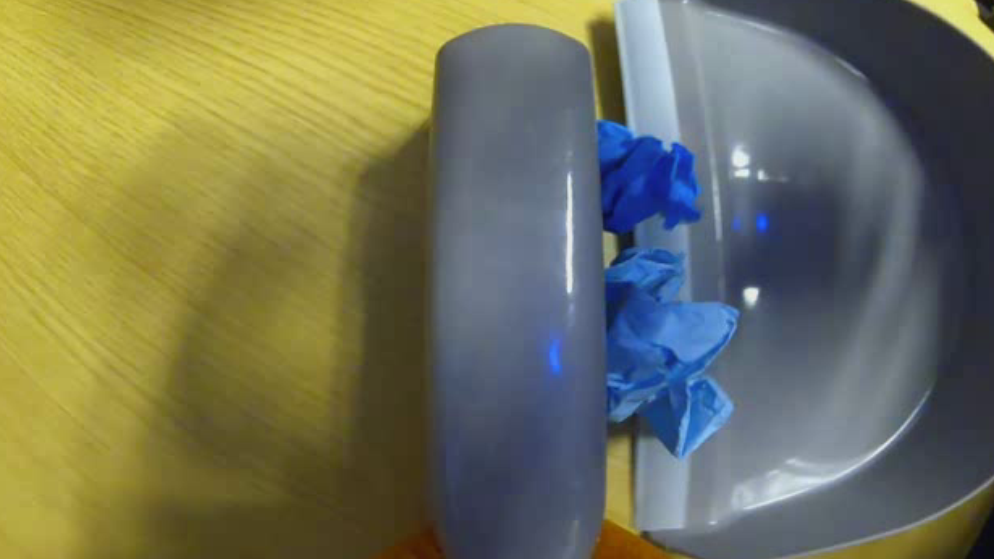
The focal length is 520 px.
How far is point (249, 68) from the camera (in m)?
0.155
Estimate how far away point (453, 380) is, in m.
0.103
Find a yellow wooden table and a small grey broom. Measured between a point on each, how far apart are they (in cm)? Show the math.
Yellow wooden table: at (136, 243), depth: about 14.0 cm
Small grey broom: at (518, 306), depth: about 10.5 cm
Difference across the image: about 13.2 cm
Depth difference = 14.0 - 10.5 = 3.5 cm
Distance = sqrt(difference across the image^2 + depth difference^2) = sqrt(13.2^2 + 3.5^2) = 13.7 cm
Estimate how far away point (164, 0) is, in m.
0.151
